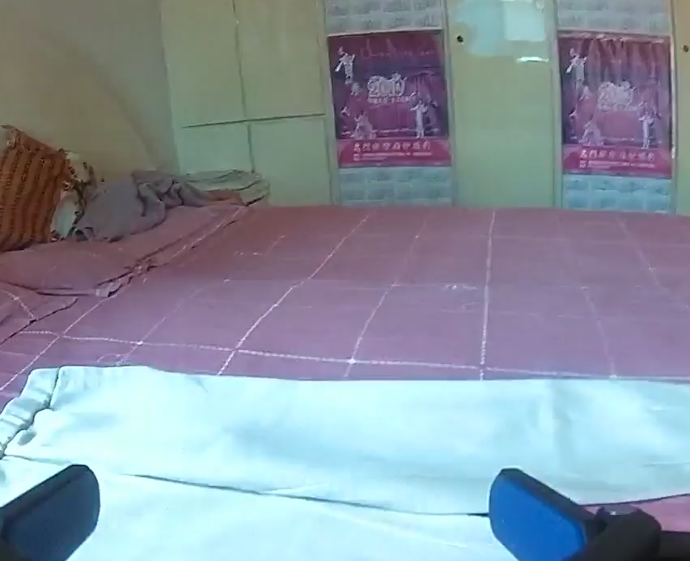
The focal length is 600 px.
- point x=502, y=55 distance from viewpoint: 181 cm
- nearer to lens (point x=459, y=265 / point x=39, y=388): Point x=39, y=388
- camera range to point x=40, y=431: 49 cm
- distance from camera to point x=230, y=155: 211 cm
- depth at point x=577, y=138: 184 cm
- point x=314, y=181 camera distance: 208 cm
- 3D dist point x=314, y=181 to point x=39, y=388: 160 cm
